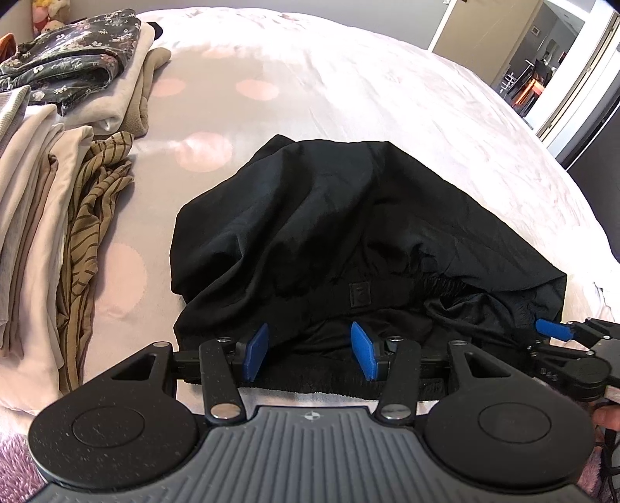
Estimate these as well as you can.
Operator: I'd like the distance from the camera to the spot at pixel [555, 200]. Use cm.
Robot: around 51.2 cm
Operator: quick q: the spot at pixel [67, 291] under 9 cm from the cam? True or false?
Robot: false
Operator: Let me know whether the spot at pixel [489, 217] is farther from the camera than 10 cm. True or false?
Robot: true
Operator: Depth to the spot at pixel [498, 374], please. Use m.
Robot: around 0.070 m
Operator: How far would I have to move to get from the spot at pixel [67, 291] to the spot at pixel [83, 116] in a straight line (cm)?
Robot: around 20.1 cm
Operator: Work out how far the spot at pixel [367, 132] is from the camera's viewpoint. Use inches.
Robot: around 16.0 in
